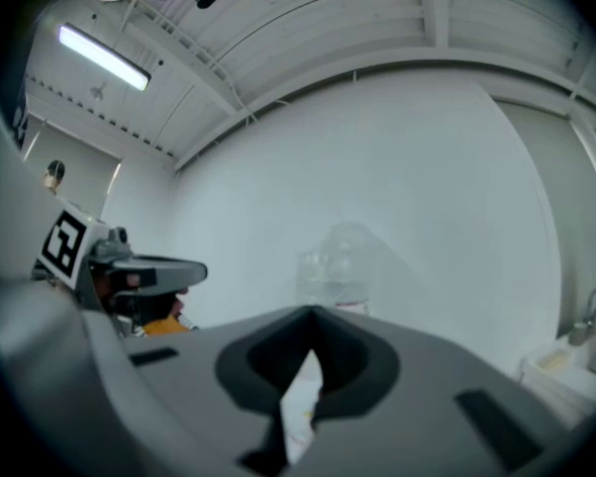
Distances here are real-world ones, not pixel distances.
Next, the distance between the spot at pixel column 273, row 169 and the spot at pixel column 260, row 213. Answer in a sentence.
The spot at pixel column 273, row 169 and the spot at pixel column 260, row 213 sit about 33.4cm from each other.
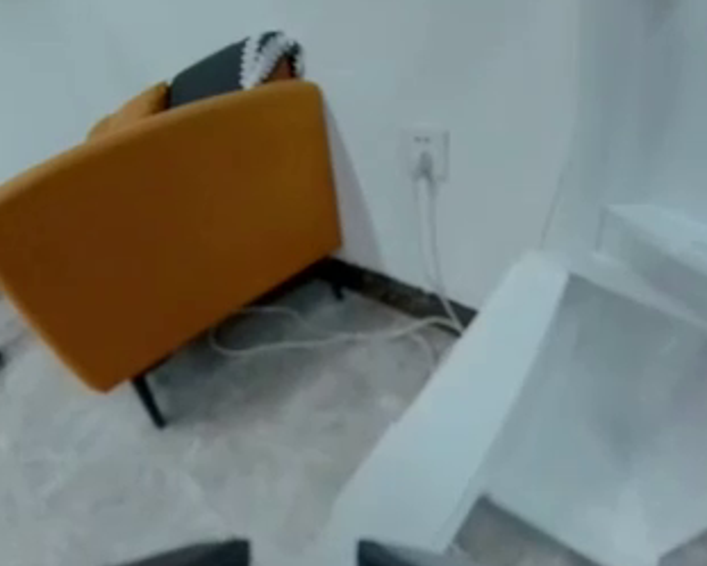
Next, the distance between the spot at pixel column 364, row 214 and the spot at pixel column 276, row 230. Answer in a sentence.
The spot at pixel column 364, row 214 and the spot at pixel column 276, row 230 sit about 20.9cm from each other.
